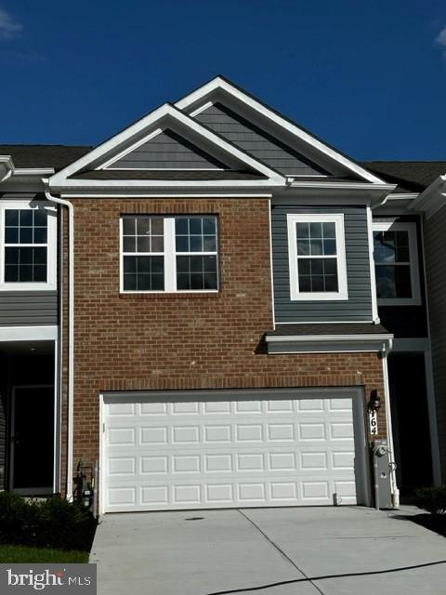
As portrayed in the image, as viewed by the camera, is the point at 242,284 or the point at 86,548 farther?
the point at 242,284

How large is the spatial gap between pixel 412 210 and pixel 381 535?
25.7 ft

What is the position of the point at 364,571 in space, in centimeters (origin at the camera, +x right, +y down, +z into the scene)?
(163, 314, 959)

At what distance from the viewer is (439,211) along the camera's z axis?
1688 cm

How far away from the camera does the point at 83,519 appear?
40.8 ft

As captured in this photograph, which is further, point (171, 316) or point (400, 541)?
point (171, 316)

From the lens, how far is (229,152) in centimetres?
1595

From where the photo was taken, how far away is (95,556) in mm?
10523

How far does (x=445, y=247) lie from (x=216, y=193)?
4675 millimetres

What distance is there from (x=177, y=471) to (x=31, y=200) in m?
5.74

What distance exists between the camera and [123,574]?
958 centimetres

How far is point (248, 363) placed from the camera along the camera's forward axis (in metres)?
15.3

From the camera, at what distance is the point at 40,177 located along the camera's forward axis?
15562mm

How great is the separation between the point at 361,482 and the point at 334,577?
20.1 ft

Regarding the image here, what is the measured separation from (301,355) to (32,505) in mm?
5672

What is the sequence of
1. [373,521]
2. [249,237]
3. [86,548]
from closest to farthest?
[86,548] → [373,521] → [249,237]

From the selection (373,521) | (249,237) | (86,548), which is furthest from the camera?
(249,237)

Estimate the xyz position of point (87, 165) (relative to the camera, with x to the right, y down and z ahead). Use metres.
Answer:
(-2.54, -2.47, 15.68)

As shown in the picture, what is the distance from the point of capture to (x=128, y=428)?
15.0 metres

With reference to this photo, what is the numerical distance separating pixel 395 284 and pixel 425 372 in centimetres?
192

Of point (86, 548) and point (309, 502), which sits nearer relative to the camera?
point (86, 548)

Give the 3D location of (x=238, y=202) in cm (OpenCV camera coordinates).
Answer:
(29, -180, 1577)

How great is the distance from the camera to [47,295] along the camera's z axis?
607 inches
